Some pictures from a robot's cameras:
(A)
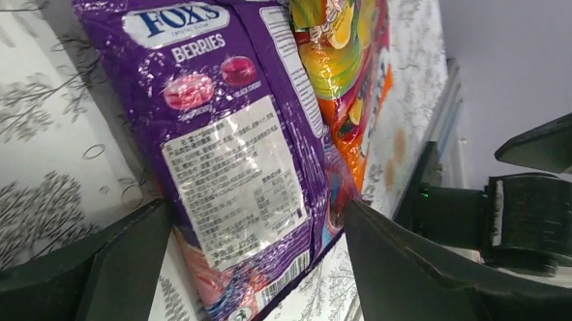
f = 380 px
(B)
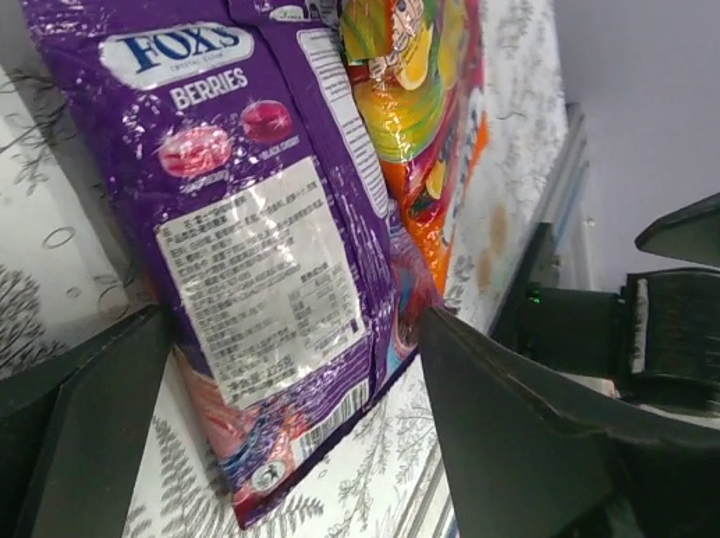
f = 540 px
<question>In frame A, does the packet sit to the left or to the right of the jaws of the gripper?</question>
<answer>left</answer>
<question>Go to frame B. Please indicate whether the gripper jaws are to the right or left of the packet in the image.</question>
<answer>right</answer>
